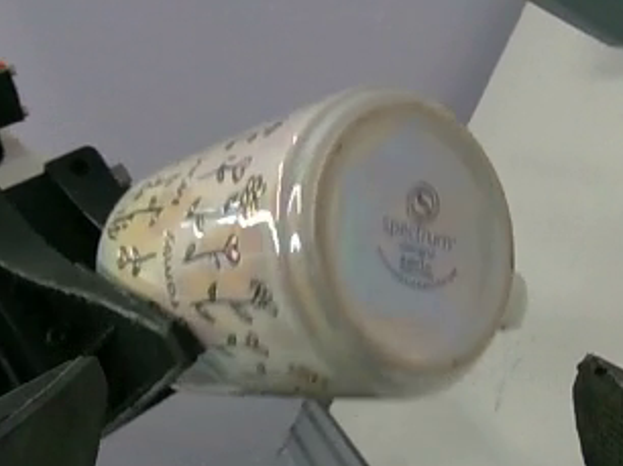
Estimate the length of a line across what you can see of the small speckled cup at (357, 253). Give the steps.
Physical size: about 9.4 cm
Opposite edges: (186, 322), (503, 195)
Size in the image = sqrt((503 - 186)^2 + (322 - 195)^2) = 341 px
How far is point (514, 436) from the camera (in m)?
0.551
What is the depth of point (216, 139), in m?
0.792
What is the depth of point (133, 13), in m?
0.745
